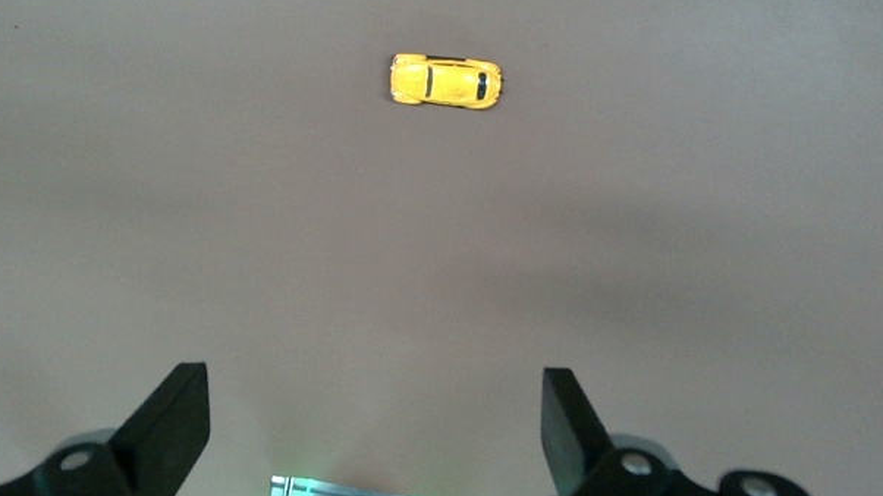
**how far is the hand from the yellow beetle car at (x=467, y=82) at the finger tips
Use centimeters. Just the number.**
39.6

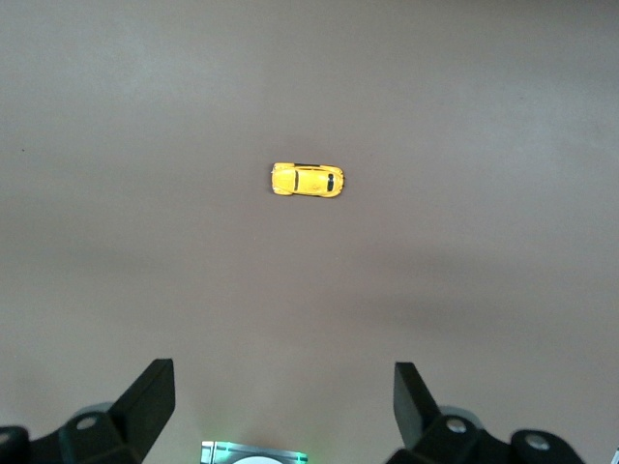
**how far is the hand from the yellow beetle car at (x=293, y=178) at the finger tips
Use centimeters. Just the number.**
40.2

